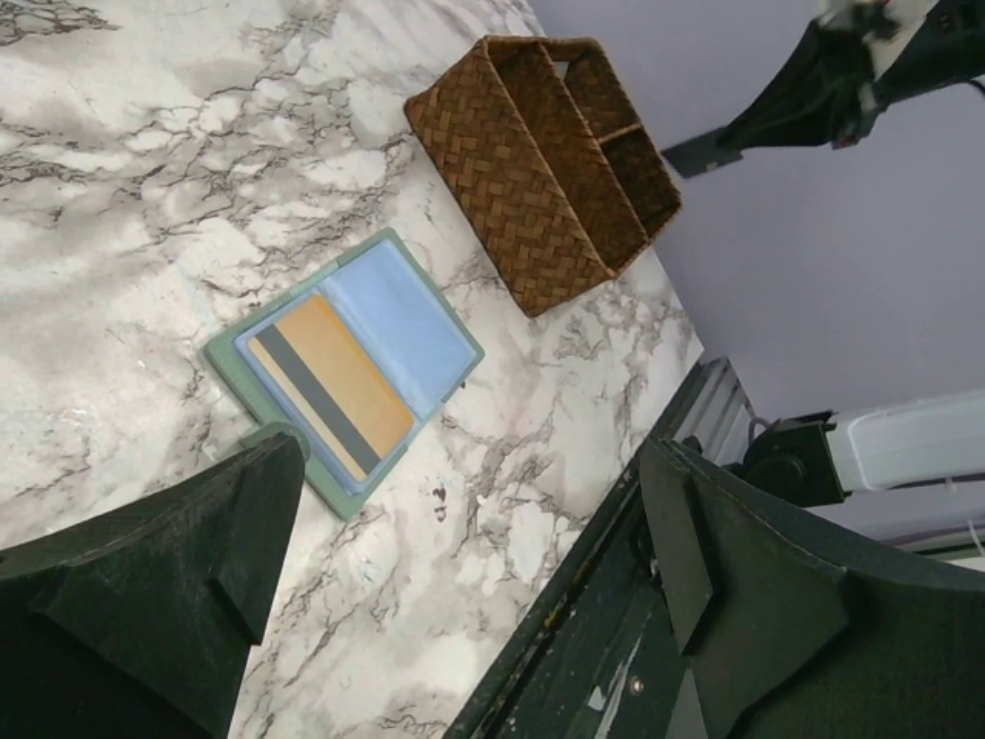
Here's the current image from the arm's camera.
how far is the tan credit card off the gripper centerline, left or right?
8.7 cm to the left
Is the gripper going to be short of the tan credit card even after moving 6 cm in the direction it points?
yes
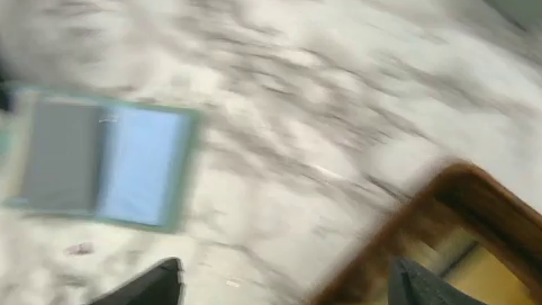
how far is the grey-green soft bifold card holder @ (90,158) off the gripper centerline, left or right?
17.6 cm to the left
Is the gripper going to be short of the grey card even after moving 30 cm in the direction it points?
no
